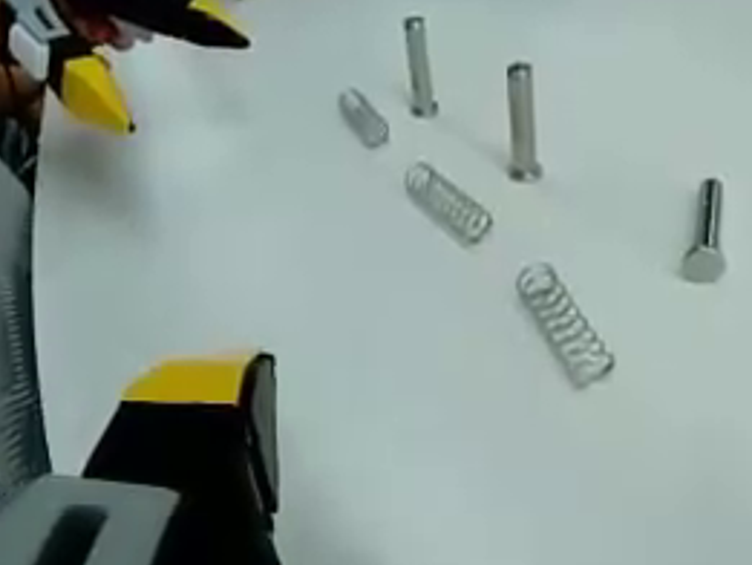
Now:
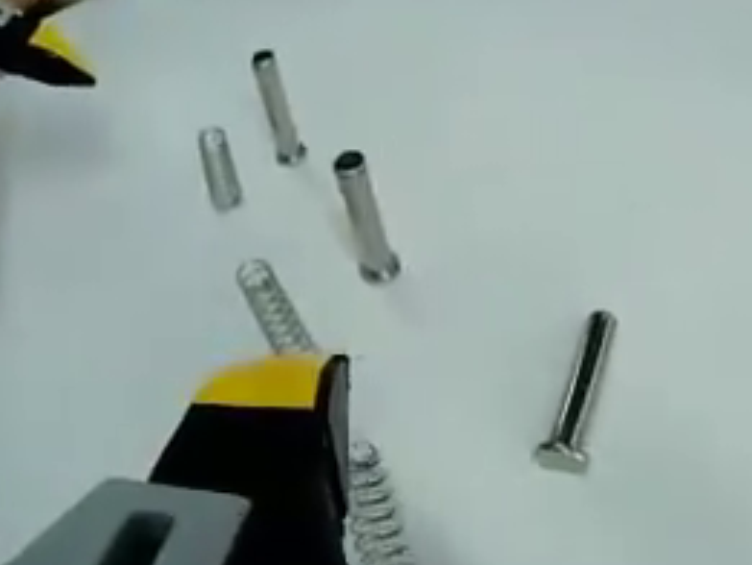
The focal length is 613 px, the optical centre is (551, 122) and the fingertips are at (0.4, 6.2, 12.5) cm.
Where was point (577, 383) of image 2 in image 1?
[704, 217]
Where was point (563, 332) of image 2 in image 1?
[682, 196]
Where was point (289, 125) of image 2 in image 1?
[427, 84]
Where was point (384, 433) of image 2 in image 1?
[556, 261]
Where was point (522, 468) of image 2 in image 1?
[672, 277]
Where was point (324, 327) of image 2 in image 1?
[491, 204]
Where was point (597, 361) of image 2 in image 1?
[714, 208]
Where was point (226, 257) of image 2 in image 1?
[386, 171]
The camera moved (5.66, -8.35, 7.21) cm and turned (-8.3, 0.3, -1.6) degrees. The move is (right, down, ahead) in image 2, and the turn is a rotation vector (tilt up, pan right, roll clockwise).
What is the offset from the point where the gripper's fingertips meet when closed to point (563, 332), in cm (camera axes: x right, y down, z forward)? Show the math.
Match in image 1: (682, 196)
Lens distortion: small
Corrected for the turn = (682, 196) rotated by (8.3, -0.3, 1.6) degrees = (677, 110)
Disparity in y = 110 - 332 = -222 px
Pixels from centre = 110 - 122 = -12 px
Depth = (focal length × move down - pixels from centre × move ahead) / disparity = (613 × (-8.35) - (-12) × 7.21) / (-222) = (-5118.55 - (-86.52)) / (-222) = -5032.03 / (-222) = 22.7 cm
Right of the camera ≈ 0.4 cm
Down from the camera ≈ 8.2 cm
From the fingertips = (right, down, depth) - fingertips = (0.4, 8.2, 22.7) - (0.4, 6.2, 12.5) = (0.0, 2.0, 10.2) cm
If I closed now, would that point be between the fingertips? no
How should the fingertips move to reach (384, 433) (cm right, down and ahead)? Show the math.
Match in image 1: (556, 261)
Lens distortion: too large to triangulate
Estimated depth ≈ 18.2 cm
Right of the camera ≈ -5.6 cm
Down from the camera ≈ 10.5 cm
From the fingertips = (right, down, depth) - fingertips = (-5.6, 10.5, 18.2) - (0.4, 6.2, 12.5) = (-6.0, 4.3, 5.7) cm
If I closed now, would that point be between the fingertips? no
